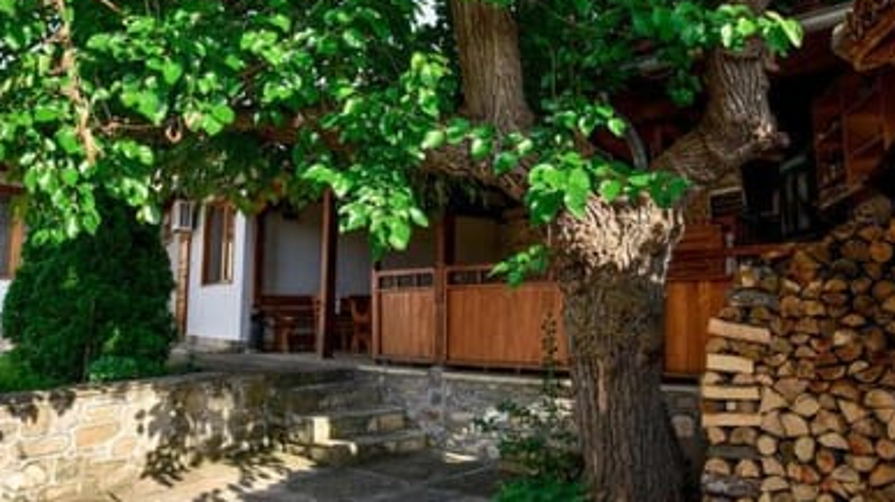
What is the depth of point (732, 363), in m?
3.490
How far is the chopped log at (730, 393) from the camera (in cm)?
344.9
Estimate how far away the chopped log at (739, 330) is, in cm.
350.8
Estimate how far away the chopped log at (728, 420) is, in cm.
342.6
